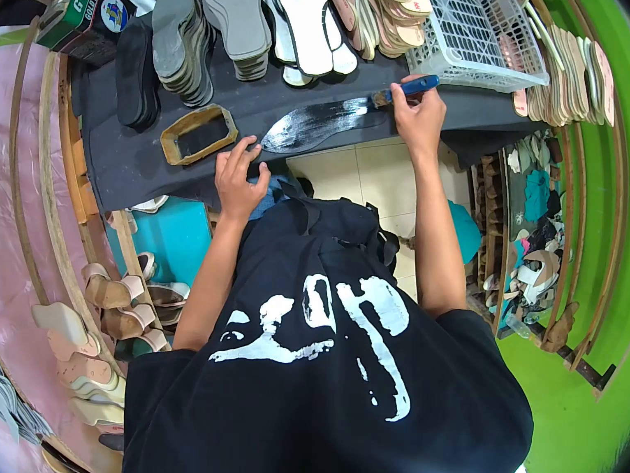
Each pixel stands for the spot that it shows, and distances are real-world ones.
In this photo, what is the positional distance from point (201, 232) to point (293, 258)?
0.50 meters

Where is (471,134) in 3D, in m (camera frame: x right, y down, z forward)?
(0.721, -0.460, 0.934)

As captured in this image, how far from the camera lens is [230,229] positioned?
1.468ft

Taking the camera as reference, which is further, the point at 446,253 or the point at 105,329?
the point at 105,329

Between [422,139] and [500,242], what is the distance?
1.05 metres

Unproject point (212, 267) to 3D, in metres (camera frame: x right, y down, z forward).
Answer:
(-0.177, 0.054, 0.414)

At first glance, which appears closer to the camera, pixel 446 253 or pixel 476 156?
pixel 446 253

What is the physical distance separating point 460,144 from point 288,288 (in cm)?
118.6

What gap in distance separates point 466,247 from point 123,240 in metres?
1.38

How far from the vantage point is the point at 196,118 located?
0.38m

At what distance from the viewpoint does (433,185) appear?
354 millimetres

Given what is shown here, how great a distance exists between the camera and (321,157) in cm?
124.3

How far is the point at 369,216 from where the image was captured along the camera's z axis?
0.49m

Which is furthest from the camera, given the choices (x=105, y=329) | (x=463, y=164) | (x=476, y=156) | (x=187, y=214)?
(x=463, y=164)

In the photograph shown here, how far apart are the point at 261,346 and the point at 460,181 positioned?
59.92 inches

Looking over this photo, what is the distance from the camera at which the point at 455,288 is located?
13.55 inches

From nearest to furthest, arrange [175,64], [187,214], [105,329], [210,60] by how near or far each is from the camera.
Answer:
[175,64] < [210,60] < [105,329] < [187,214]

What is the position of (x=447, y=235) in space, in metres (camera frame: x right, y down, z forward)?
(0.206, -0.002, 0.357)

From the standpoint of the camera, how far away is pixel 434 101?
0.30 m

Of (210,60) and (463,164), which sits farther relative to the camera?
(463,164)

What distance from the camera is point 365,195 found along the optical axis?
1.31 metres

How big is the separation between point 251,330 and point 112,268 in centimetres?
89.9

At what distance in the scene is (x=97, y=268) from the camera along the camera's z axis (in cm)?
47.8
